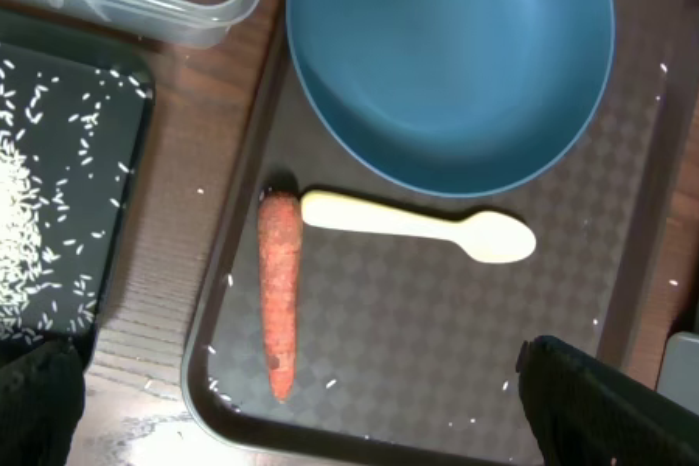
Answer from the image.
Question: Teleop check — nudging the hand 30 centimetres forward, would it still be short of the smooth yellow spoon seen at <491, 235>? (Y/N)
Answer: N.

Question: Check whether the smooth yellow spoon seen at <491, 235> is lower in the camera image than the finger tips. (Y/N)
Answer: N.

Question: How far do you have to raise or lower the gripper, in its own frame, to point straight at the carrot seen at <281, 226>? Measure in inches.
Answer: down: 3

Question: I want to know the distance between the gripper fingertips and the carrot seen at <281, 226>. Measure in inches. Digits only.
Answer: 8

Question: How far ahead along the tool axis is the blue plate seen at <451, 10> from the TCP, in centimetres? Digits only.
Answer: 28

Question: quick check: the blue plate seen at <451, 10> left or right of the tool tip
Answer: right

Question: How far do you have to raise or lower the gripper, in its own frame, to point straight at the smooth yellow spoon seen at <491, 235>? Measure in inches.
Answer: down: 4

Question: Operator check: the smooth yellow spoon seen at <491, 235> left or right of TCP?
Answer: right

